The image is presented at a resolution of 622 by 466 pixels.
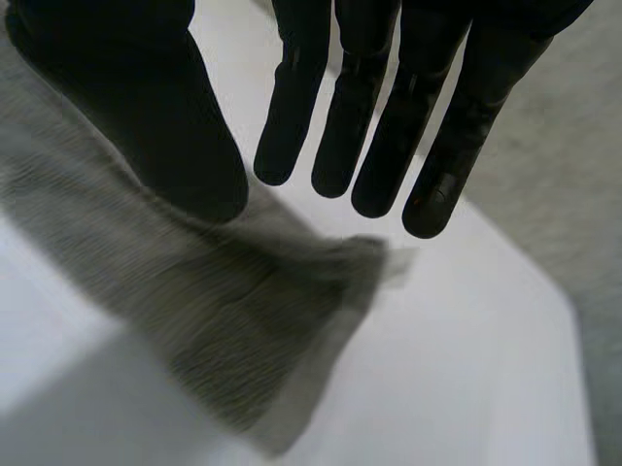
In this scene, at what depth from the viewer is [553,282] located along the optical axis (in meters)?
0.598

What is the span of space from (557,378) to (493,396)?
150 millimetres

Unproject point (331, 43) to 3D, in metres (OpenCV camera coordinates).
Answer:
(0.039, -0.299, 0.611)

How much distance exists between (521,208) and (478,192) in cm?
6.5

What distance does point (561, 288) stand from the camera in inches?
23.48

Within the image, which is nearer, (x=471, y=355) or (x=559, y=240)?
(x=471, y=355)

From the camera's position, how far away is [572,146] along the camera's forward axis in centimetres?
51.5

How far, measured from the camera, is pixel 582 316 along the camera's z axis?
0.597 m

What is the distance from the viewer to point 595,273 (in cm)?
56.4

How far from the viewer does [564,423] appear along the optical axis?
381 mm

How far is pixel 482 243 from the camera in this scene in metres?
0.550

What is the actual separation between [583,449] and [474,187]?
0.360m

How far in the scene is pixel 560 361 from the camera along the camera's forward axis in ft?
1.501

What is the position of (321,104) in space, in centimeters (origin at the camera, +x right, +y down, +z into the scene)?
(2.0, -18.5, 56.4)

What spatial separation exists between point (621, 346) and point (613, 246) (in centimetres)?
16.9

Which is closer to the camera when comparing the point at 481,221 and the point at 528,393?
the point at 528,393

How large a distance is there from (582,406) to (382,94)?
493 millimetres

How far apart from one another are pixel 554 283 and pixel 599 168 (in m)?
0.190

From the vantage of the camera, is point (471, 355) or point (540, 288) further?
point (540, 288)

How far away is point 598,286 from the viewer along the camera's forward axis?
0.569 meters

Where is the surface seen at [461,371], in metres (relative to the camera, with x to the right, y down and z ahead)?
(0.134, 0.124, 0.332)
